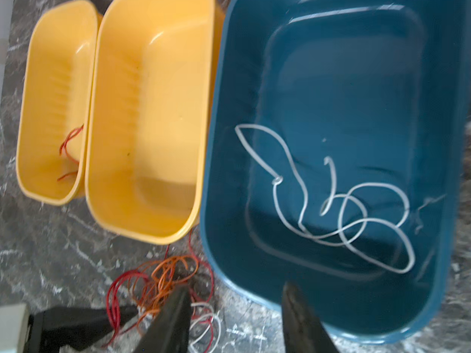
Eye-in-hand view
In which lateral direction, left or right, does the yellow tray at (159, 39) sit relative to the gripper? left
What translation, sideways and vertical only, points the jaws at the blue bin at (345, 63) (cm)? A rough figure will do. 10 right, then 5 up
If I'm looking through this camera, how far away is the blue bin at (345, 63) (cm)? A rough figure will do. Just the number. 22
How far away along the pointing direction is the yellow tray at (159, 39) from the gripper fingertips (cm)? A rough figure will do. Just the number. 30
